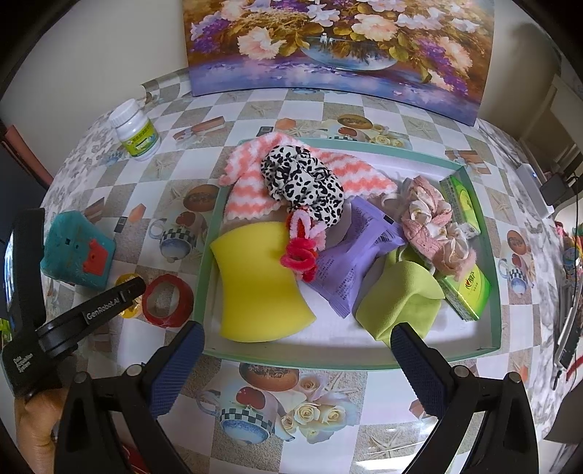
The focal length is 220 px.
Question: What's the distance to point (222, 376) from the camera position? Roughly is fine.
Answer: Close to 0.18 m.

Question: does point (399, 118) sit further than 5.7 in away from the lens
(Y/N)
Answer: Y

